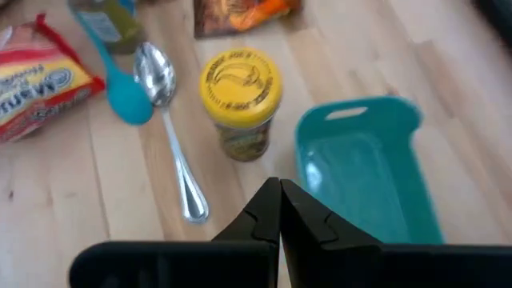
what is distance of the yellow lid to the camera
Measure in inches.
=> Approx. 5.9 inches.
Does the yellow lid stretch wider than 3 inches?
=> No.
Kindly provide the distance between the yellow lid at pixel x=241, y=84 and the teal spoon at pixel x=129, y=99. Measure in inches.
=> Approx. 6.0 inches.
